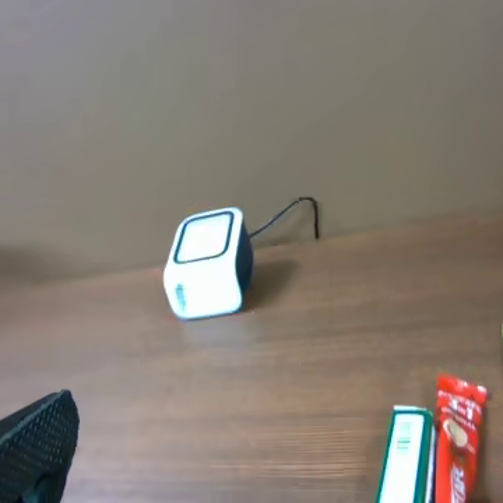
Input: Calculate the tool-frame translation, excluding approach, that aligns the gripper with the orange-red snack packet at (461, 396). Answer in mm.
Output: right: 115 mm, then down: 153 mm
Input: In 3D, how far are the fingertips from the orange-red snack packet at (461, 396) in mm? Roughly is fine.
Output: 258 mm
